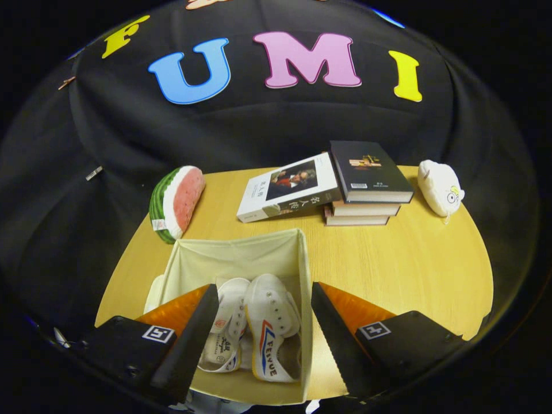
Query: Point to the cream fabric storage box, then give the depth in cm.
Result: column 238, row 256, 28 cm
Query: Find the distance between pixel column 364, row 156 and the camera. (Unit: cm) A rough figure will do.
Result: 47
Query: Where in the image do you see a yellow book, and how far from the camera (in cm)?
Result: Not in this picture.
Query: Is pixel column 303, row 194 less than 20 cm out from the lens?
Result: No.
Query: Do you see a watermelon-slice plush anywhere?
Result: Yes.
